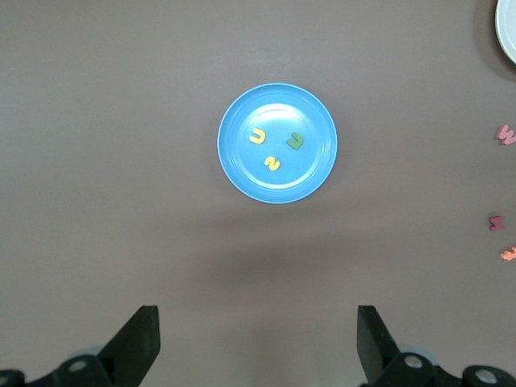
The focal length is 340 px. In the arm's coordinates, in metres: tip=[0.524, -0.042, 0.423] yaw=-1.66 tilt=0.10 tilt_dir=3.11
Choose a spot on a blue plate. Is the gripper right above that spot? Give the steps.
Blue plate: at (276, 133)
Spot straight below the gripper: (273, 175)
Offset right in the picture ~ 0.008 m
Offset up in the picture ~ 0.071 m
Picture right, in the arm's axes = (cos(yaw), sin(yaw)) = (cos(-1.66), sin(-1.66)) = (-0.089, -0.996)
Picture up, in the arm's axes = (-sin(yaw), cos(yaw)) = (0.996, -0.089)
Move = offset right * picture right + offset up * picture up = 0.008 * (-0.089, -0.996) + 0.071 * (0.996, -0.089) = (0.070, -0.014) m
New position = tip + move = (0.524, -0.042) + (0.070, -0.014) = (0.594, -0.056) m
Distance to move = sqrt(0.070**2 + (-0.014)**2) = 0.071 m
Lined up (within 0.02 m)? 0.071 >= 0.02, so no
